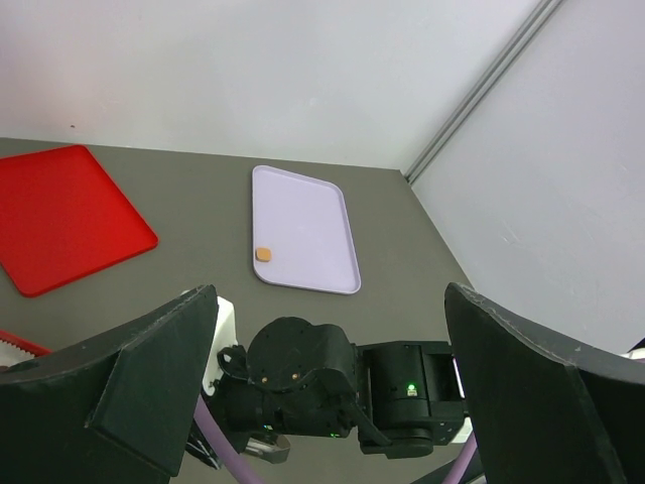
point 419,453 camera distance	295 mm.
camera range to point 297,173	936 mm.
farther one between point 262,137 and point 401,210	Point 401,210.
